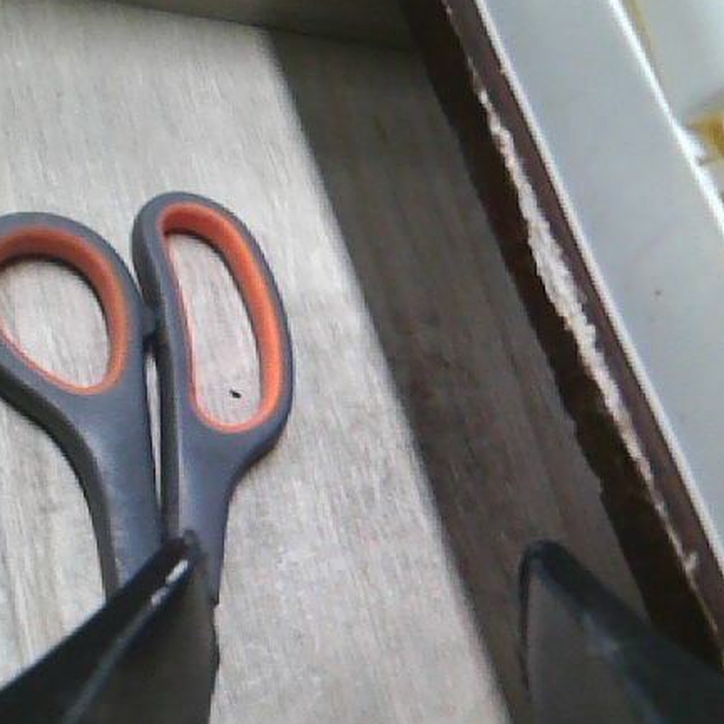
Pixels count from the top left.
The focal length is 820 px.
Question: Is more or less of the scissors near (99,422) found on the photo's right half than on its left half?
Answer: less

Question: Suppose the scissors gets flicked horizontally so it crosses the whole picture before leaving. Does it go right or left?
Answer: right

